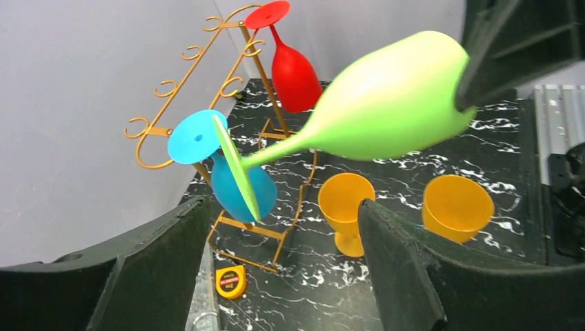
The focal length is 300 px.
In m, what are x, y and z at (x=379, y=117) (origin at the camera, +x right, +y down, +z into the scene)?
(0.061, -0.033, 0.195)

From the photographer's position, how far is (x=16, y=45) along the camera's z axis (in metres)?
0.41

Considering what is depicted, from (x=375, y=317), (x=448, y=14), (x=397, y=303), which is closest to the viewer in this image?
(x=397, y=303)

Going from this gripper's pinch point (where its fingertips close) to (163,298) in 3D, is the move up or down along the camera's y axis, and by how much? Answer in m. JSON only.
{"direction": "down", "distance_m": 0.024}

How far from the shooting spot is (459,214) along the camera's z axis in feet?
1.42

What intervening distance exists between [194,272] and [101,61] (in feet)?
1.77

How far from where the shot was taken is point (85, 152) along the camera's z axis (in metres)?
0.52

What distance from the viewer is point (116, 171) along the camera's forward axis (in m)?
0.58

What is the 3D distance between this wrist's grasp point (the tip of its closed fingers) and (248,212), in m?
0.28

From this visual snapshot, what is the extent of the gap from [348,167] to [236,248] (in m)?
0.30

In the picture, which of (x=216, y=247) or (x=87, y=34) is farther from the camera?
(x=216, y=247)

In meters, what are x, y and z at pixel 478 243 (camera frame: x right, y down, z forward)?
(0.334, 0.131, 0.514)

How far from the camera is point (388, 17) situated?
0.64m

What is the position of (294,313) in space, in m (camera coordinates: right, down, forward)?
(0.013, 0.257, 0.526)

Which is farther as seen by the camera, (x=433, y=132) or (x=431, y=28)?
(x=431, y=28)

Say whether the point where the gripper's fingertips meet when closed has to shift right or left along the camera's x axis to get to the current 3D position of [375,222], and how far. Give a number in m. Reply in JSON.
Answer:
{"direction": "right", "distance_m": 0.038}

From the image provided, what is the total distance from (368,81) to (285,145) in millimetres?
69

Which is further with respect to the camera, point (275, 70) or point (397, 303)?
point (275, 70)

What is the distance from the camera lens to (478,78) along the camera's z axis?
0.618 ft

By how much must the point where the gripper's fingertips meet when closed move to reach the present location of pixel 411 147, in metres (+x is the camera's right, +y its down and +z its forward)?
(0.091, -0.032, 0.063)

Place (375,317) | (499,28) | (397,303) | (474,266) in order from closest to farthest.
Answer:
1. (474,266)
2. (397,303)
3. (499,28)
4. (375,317)

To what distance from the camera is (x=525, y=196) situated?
0.54m

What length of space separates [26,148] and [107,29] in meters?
0.24

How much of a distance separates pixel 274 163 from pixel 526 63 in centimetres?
56.8

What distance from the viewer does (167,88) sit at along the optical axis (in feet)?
2.18

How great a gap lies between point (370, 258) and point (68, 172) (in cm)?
54.7

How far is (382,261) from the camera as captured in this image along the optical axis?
110 mm
